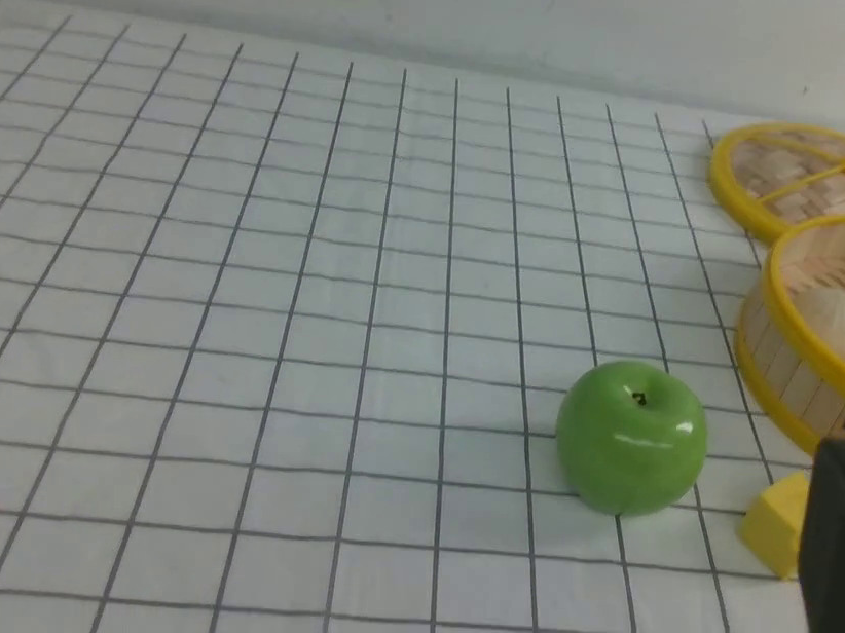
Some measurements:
To keep a napkin apart from the green apple, which side of the photo, left or right, should it be placed on?
A: right B: left
B
Assuming x increases rightward, does the green apple have a larger x-coordinate than the image's centre pixel?
A: no B: yes
B
